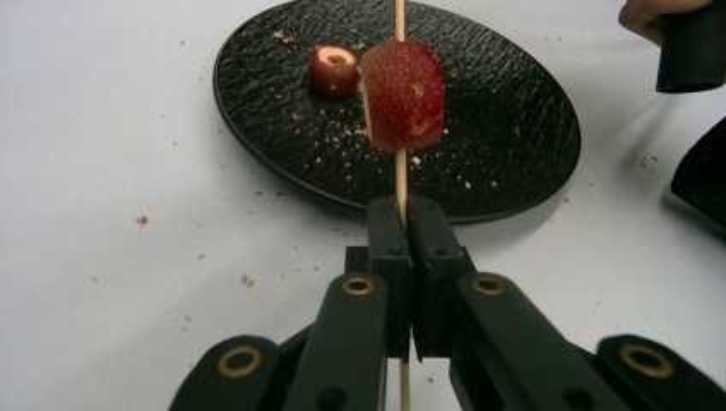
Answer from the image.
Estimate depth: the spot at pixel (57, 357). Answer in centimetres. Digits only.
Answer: 12.2
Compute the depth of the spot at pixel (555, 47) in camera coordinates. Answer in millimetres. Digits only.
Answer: 323
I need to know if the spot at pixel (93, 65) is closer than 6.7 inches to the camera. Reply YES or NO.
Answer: NO
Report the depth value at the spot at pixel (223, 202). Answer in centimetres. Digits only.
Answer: 17.0
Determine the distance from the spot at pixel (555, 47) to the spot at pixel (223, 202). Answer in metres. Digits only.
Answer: 0.310
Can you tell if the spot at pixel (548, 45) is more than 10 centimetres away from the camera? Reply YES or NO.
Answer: YES
